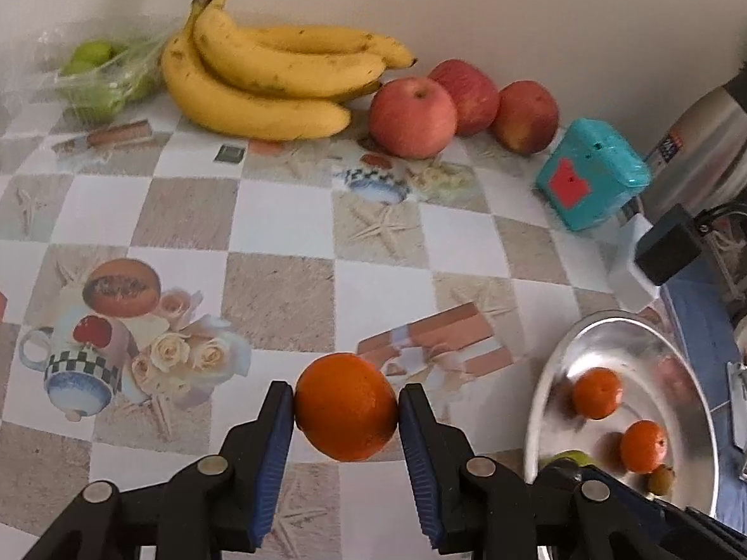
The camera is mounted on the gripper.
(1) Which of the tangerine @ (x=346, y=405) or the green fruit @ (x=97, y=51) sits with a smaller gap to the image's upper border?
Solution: the green fruit
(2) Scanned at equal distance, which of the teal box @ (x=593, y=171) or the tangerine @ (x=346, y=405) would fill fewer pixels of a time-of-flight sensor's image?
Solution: the tangerine
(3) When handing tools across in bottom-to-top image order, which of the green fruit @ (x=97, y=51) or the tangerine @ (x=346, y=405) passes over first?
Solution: the tangerine
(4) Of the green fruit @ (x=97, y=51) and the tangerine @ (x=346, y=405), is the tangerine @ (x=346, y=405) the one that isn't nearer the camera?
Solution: no
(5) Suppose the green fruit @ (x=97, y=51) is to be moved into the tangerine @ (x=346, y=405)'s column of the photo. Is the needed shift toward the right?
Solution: yes
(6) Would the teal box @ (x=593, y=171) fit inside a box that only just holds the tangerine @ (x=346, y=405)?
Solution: no
